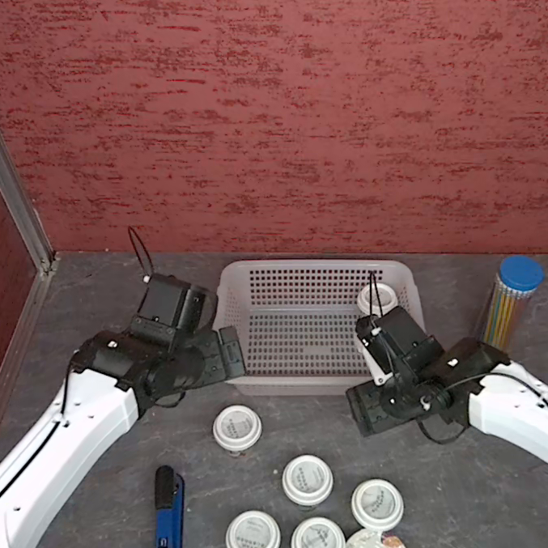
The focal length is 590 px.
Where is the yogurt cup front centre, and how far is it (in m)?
(317, 543), 0.800 m
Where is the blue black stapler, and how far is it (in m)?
(169, 486), 0.873 m
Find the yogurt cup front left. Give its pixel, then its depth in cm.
(253, 538), 80.3 cm
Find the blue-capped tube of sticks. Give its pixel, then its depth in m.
(518, 276), 0.936 m
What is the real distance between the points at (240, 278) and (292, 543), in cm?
47.8
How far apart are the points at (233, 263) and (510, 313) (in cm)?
49.2
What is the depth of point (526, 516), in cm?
89.4
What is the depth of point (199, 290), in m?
0.643
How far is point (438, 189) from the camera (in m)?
1.139
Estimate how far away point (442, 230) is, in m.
1.226
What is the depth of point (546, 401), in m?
0.535
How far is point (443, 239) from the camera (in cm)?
123.9
